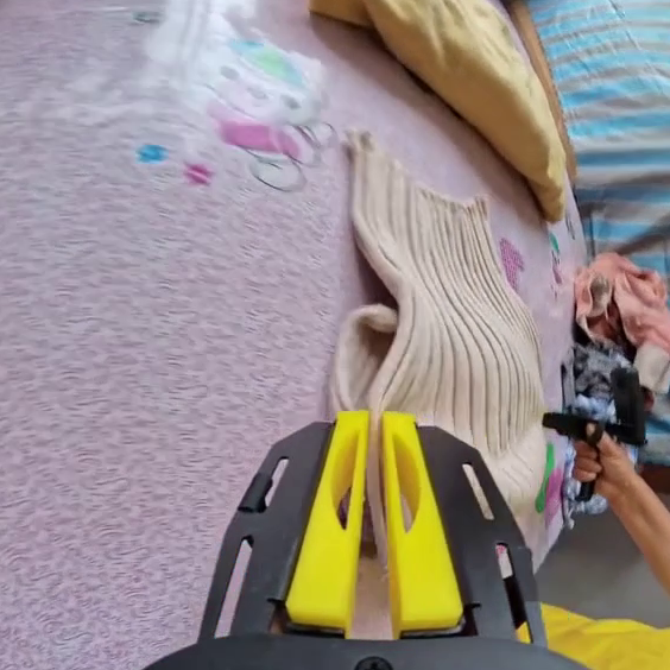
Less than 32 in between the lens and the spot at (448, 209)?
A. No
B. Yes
B.
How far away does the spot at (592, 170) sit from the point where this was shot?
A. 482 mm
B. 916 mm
B.
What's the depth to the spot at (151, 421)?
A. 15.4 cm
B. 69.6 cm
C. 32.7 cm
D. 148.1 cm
A.
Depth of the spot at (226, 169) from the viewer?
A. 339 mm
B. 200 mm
B.
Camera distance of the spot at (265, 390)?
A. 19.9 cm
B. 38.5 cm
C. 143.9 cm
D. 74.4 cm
A.
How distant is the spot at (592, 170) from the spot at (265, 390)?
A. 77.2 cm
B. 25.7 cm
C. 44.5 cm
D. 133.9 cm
D.
